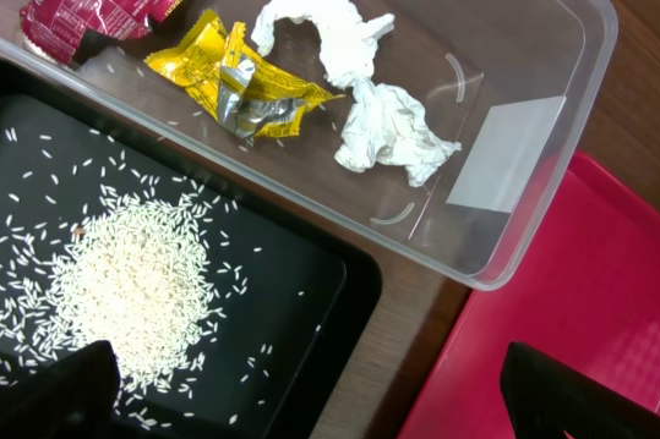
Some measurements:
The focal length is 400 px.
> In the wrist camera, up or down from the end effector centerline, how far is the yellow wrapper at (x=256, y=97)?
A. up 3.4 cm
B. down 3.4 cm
A
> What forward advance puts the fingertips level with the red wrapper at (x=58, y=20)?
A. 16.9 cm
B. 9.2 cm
A
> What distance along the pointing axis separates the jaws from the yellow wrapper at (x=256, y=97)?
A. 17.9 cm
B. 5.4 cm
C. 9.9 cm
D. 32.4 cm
A
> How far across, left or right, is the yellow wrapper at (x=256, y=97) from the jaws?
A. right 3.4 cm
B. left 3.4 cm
B
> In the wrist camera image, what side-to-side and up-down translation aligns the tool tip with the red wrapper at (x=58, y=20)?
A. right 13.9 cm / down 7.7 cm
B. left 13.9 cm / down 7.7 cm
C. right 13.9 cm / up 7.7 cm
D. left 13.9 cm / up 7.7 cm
D
